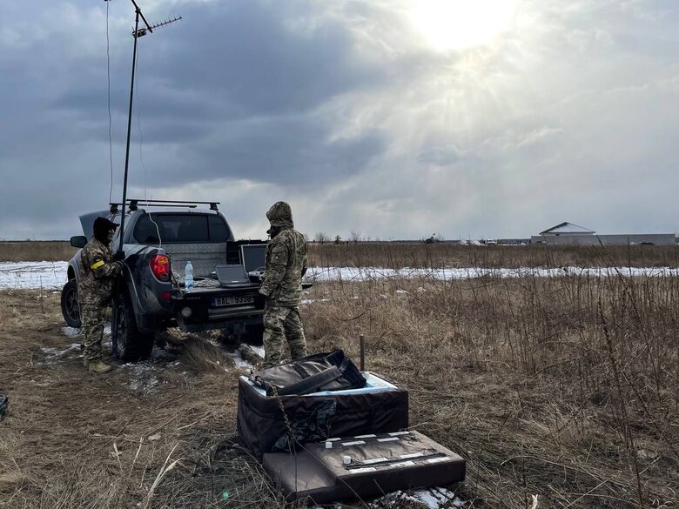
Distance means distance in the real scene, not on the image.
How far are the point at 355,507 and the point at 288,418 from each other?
66 cm

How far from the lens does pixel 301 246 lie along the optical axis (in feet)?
17.9

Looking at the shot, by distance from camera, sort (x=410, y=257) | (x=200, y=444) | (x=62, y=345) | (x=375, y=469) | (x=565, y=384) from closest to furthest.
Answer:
(x=375, y=469) < (x=200, y=444) < (x=565, y=384) < (x=62, y=345) < (x=410, y=257)

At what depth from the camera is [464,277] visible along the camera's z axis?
1309 cm

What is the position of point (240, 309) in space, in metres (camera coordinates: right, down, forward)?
(-1.19, 0.66, 5.80)

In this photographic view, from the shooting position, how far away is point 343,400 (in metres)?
3.03

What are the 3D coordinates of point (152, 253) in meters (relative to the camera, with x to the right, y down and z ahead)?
(-2.06, -0.01, 5.33)

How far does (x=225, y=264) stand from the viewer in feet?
22.4

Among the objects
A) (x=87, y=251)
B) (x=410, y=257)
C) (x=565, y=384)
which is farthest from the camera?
(x=410, y=257)

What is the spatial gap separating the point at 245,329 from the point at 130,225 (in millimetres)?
2083

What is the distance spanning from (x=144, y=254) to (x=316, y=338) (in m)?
2.87

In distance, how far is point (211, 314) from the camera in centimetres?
555

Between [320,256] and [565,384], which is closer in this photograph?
[565,384]

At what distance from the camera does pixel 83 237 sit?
665 cm

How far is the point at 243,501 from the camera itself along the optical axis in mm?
2580

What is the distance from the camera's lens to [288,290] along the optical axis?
5.28m

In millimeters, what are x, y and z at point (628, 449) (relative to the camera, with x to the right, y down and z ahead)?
(1997, 1350, 3336)

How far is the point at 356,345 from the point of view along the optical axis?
21.4 feet

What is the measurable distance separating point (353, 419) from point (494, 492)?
0.90m

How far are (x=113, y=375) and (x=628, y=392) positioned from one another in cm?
527

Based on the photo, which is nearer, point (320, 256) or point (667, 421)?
point (667, 421)

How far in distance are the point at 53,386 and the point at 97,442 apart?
6.02ft
